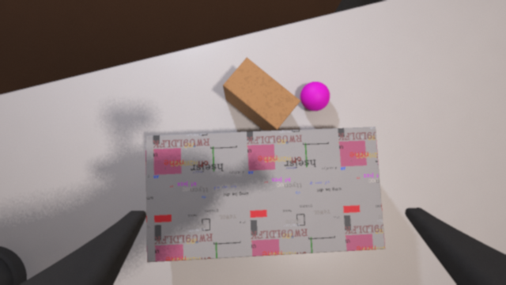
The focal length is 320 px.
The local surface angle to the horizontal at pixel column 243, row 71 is 0 deg.
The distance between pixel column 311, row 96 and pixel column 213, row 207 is 19.0 centimetres.
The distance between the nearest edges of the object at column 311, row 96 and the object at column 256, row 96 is 1.5 centimetres.
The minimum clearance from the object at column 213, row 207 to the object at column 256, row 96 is 0.4 centimetres.
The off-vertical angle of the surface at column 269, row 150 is 90 deg.
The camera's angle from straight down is 6 deg.
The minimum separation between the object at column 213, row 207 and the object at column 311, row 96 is 3.5 centimetres.
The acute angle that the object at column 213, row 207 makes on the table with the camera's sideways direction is 3 deg.
